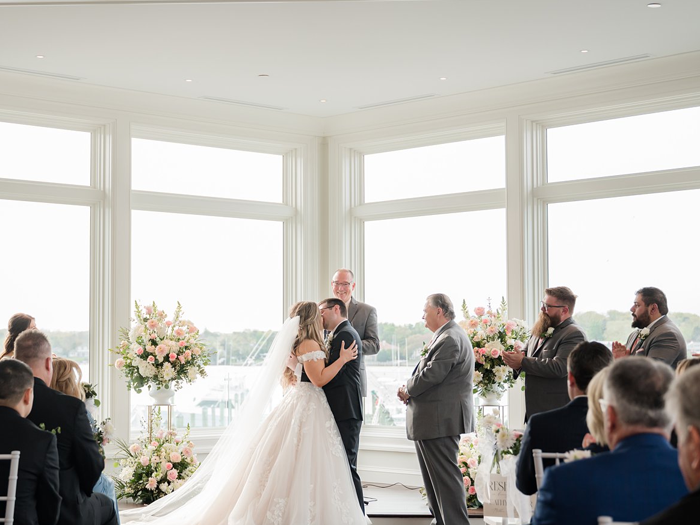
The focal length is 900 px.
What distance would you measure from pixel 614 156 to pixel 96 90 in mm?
4780

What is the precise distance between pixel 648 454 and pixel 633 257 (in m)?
5.88

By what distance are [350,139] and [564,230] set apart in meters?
2.46

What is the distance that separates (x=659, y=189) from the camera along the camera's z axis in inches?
312

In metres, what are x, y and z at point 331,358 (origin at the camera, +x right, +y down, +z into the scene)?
(-0.14, 0.71, 6.64)

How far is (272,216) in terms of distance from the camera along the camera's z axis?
954 centimetres

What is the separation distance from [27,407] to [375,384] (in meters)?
5.92

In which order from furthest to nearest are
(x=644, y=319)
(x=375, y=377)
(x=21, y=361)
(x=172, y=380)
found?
(x=375, y=377), (x=172, y=380), (x=644, y=319), (x=21, y=361)

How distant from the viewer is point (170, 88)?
842 cm

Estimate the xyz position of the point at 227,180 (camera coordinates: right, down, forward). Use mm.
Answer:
(-1278, -855, 9350)

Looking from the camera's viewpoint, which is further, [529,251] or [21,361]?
[529,251]

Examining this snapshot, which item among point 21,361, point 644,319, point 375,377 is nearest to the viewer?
point 21,361

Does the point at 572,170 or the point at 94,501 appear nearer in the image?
the point at 94,501

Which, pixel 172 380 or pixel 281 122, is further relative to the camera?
pixel 281 122

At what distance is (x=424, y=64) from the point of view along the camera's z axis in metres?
7.67

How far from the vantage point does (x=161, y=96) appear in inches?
343

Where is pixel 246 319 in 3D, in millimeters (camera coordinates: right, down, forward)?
(-1083, 595, 9385)

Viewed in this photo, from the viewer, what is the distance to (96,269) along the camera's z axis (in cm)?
844

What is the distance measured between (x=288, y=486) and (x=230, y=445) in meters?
0.59

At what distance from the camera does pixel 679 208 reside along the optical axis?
785 centimetres

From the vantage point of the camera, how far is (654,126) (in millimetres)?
7997

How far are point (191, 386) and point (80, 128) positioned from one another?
2.74 metres

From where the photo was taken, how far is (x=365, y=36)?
22.7ft
